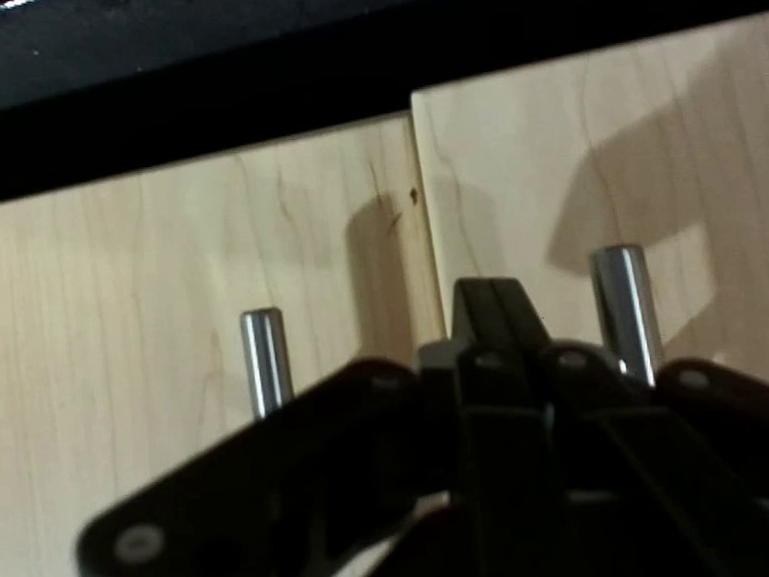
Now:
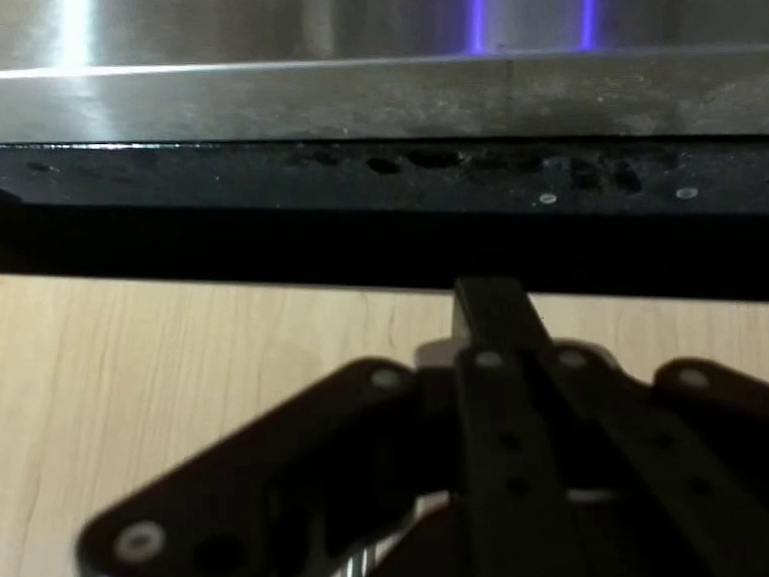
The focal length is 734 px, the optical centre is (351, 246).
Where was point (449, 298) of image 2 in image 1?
[345, 134]
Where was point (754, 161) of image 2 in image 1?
out of view
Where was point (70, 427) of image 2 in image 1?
out of view
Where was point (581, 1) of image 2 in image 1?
out of view
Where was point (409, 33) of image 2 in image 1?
out of view
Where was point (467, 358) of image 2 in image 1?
on the gripper
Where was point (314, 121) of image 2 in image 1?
out of view
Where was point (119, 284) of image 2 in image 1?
out of view
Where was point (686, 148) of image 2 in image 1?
out of view
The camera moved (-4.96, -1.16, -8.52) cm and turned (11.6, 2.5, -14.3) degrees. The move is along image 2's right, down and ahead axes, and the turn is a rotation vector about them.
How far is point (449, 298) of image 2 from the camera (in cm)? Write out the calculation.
Match in image 1: (345, 134)
Lens distortion: small
Corrected for the turn = (345, 134) rotated by (-11.6, -2.5, 14.3) degrees = (323, 280)
Disparity in x = 323 - 449 = -126 px
Pixels from centre = 323 - 351 = -28 px
Depth = (focal length * move right - pixels from centre * move ahead) / disparity = (734 * (-4.96) - (-28) * (-8.52)) / (-126) = (-3640.64 - 238.56) / (-126) = -3879.2 / (-126) = 30.8 cm
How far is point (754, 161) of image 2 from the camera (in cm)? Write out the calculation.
Match in image 1: out of view, so can't triangulate
Depth by eye ~ 29.7 cm
